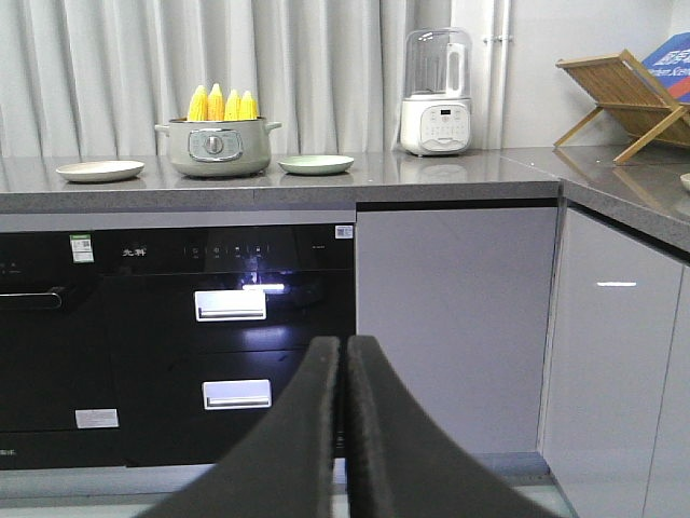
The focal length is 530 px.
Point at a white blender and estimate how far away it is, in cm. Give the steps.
Location: (437, 96)
Endpoints: (434, 29), (434, 154)
Apparent size = 154 − 29 = 125 px
Physical size ≈ 35.9 cm
Distance = focal length × physical size / apparent size = 530 × 35.9 / 125 = 152.2 cm
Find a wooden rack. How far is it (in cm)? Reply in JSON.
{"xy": [624, 99], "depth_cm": 149.6}
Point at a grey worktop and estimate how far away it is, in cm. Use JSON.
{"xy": [431, 166], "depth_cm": 141.7}
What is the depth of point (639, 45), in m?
1.717
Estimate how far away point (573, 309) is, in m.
1.172
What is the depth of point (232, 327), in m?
1.271
